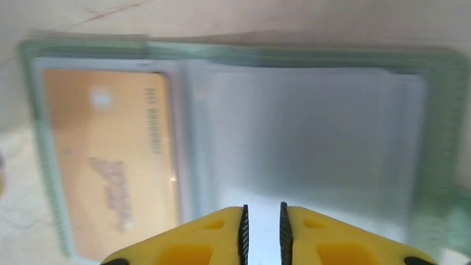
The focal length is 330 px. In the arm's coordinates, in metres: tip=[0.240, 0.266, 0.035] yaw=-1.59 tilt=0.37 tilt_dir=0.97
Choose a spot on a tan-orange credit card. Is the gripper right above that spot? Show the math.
Tan-orange credit card: pixel (110, 117)
Spot straight below the gripper: (284, 182)
Gap right in the picture ≈ -0.071 m
Gap up in the picture ≈ 0.019 m
Picture right, in the arm's axes = (cos(yaw), sin(yaw)) = (cos(-1.59), sin(-1.59)) = (-0.019, -1.000)
Picture up, in the arm's axes = (-sin(yaw), cos(yaw)) = (1.000, -0.019)
Move = gap right · picture right + gap up · picture up = -0.071 · (-0.019, -1.000) + 0.019 · (1.000, -0.019) = (0.020, 0.071) m
Target = tip + move = (0.240, 0.266) + (0.020, 0.071) = (0.260, 0.337) m
Length of the move = √(0.020² + 0.071²) = 0.074 m
Lined up (within 0.02 m)? 0.074 ≥ 0.02, so no
